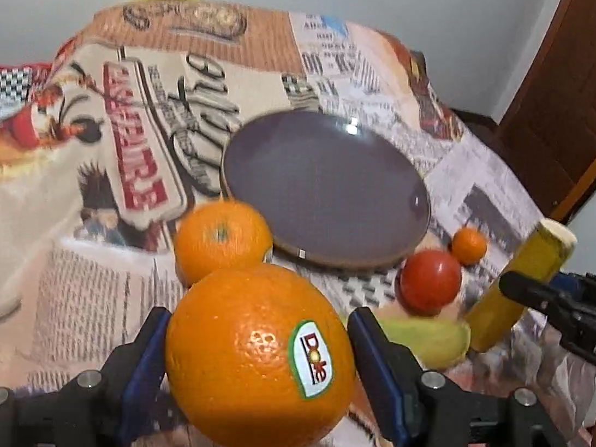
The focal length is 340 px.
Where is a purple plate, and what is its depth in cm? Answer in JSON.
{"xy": [339, 196], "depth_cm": 29.7}
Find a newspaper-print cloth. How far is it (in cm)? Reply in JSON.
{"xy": [39, 228], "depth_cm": 21.4}
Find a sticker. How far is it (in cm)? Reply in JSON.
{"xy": [309, 351], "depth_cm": 8.3}
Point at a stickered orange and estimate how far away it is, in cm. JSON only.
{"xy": [260, 369], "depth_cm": 7.8}
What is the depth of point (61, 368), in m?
0.155
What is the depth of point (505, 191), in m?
0.374
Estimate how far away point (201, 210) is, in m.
0.211
